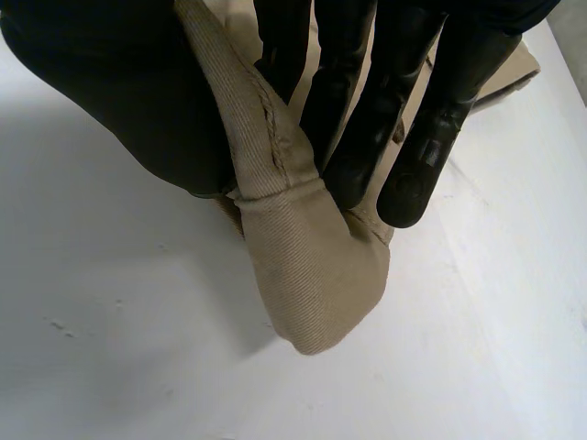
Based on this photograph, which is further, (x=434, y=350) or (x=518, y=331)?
(x=518, y=331)

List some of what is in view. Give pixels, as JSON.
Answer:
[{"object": "tan garment", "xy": [313, 266]}]

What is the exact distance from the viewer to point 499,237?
265mm

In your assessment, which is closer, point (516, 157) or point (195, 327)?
point (195, 327)

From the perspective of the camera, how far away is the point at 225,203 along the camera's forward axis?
0.141 m

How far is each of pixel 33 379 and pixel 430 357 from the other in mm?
170

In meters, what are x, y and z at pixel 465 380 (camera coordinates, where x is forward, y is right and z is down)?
(0.197, 0.096, 0.090)

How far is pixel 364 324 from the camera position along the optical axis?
0.546ft

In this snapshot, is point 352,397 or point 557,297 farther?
point 557,297

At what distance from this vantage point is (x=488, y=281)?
0.239 meters

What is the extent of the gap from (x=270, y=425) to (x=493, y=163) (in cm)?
27.0

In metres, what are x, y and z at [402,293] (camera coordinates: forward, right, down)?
(0.187, 0.058, 0.040)

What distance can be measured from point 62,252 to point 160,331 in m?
0.039

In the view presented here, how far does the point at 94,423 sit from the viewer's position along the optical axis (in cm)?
10.1

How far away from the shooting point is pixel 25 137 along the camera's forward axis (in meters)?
0.112

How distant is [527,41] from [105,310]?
1.854ft

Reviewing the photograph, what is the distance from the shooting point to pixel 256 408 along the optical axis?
12.7 centimetres

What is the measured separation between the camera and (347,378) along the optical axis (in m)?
0.153
